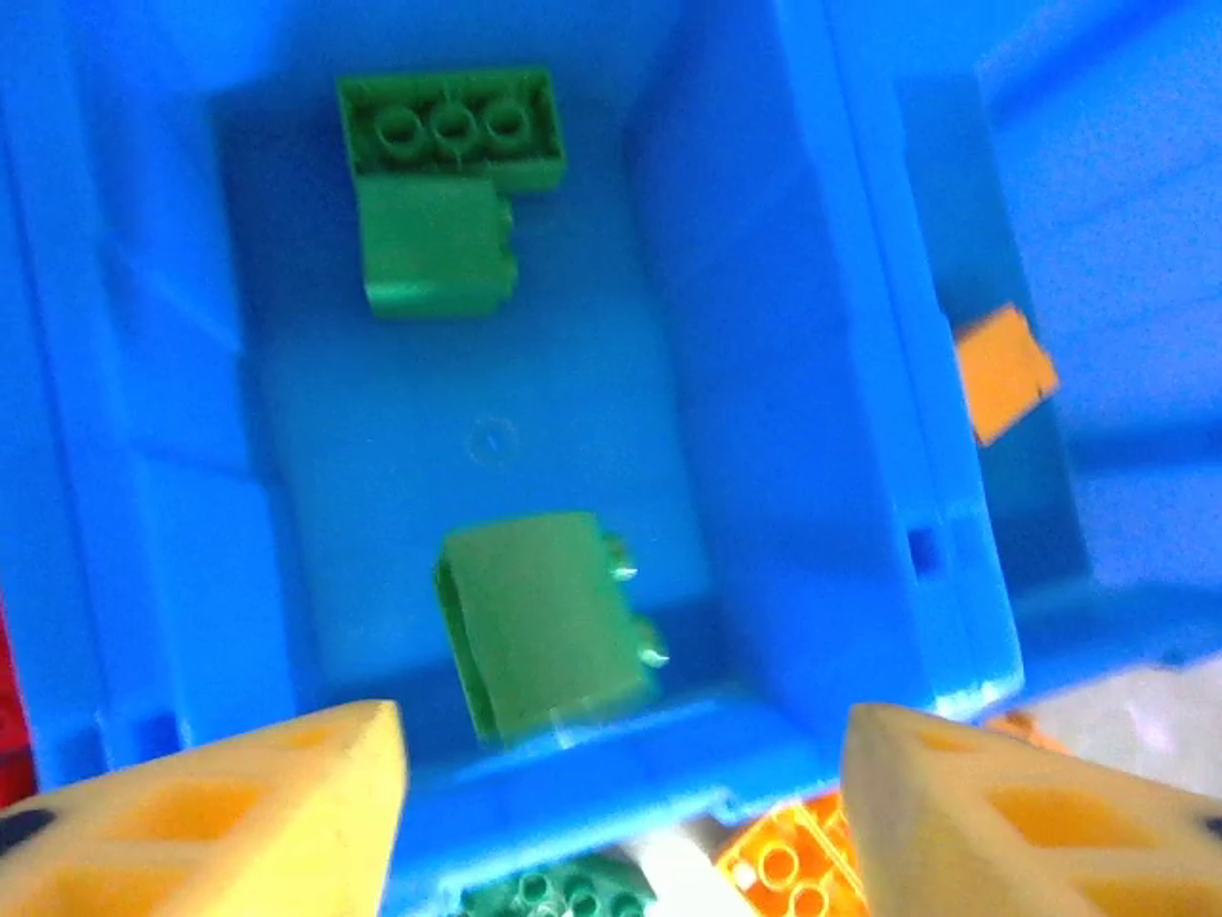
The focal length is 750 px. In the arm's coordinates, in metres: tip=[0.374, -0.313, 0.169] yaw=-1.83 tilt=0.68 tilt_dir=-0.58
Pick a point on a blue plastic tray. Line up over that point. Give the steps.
Blue plastic tray: pixel (764, 344)
Where the gripper would land: (506, 610)
Gap right in the image ≈ 0.055 m
Gap up in the image ≈ 0.070 m
Image right, in the arm's axes = (cos(yaw), sin(yaw)) = (cos(-1.83), sin(-1.83)) = (-0.256, -0.967)
Image up, in the arm's axes = (-sin(yaw), cos(yaw)) = (0.967, -0.256)
Move = gap right · image right + gap up · image up = 0.055 · (-0.256, -0.967) + 0.070 · (0.967, -0.256) = (0.054, -0.071) m
Goal = tip + move = (0.374, -0.313) + (0.054, -0.071) = (0.428, -0.384) m
Length of the move = √(0.054² + (-0.071)²) = 0.089 m
Already lined up (within 0.02 m)? 0.089 ≥ 0.02, so no
